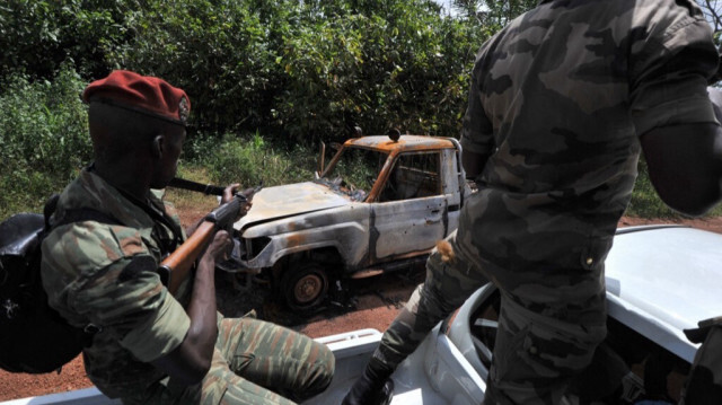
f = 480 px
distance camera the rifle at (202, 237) The rifle at (202, 237) sits about 54.2 in away.
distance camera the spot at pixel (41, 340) The spot at pixel (41, 340) sits about 46.5 in away.
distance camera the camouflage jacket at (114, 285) The camouflage jacket at (114, 285) sits about 43.2 in away.
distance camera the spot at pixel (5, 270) The spot at pixel (5, 270) sits about 43.9 in away.
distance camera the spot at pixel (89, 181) The spot at pixel (89, 181) sits about 47.8 in away.
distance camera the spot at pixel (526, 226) The spot at pixel (526, 226) sits about 47.9 in away.
